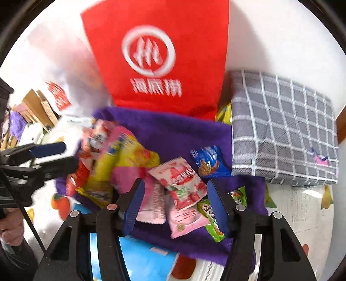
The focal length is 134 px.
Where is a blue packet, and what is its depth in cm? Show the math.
Pixel: (207, 162)
Opposite edges: (197, 168), (223, 159)
Span in pixels = √((223 - 197)² + (168 - 159)²) = 28 px
True span ≈ 4.3 cm
Distance from the camera = focal length · true span / span in pixels = 134 · 4.3 / 28 = 20.6 cm
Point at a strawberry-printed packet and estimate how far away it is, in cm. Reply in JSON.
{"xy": [182, 183], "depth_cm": 17.3}
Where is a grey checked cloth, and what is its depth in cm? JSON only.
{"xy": [285, 130], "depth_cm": 18.2}
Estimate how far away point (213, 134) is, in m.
0.227
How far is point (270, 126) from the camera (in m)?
0.185
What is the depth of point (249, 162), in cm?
16.5
